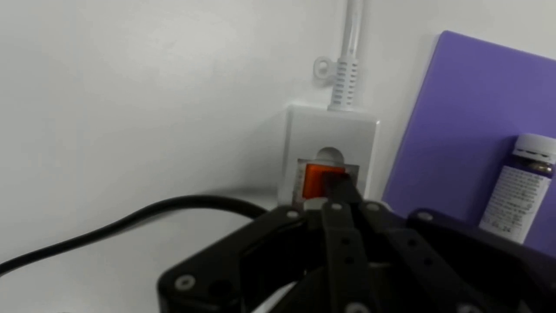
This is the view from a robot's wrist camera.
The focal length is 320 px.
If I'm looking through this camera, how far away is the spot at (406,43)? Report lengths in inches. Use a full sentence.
From where the picture was taken, the spot at (406,43) is about 7.6 inches away.
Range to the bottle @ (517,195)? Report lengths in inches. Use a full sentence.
Measured from the camera, the bottle @ (517,195) is 7.3 inches away.
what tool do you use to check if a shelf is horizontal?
A spirit level
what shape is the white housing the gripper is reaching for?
It's a rectangular block, as far as the visible part shows.
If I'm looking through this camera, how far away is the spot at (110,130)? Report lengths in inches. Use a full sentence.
As far as I can tell, the spot at (110,130) is 8.2 inches from the camera.
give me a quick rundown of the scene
A black gripper reaches in from the bottom toward a white power strip with an orange switch, on a white surface. A white cord runs up from the strip and a black cable comes in from the left. On the right, a small dark bottle with a white cap lies on a flat purple item.
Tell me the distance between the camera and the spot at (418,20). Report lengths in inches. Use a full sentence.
The camera is separated from the spot at (418,20) by 7.5 inches.
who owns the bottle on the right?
The photo doesn't show who owns it, so I can't tell.
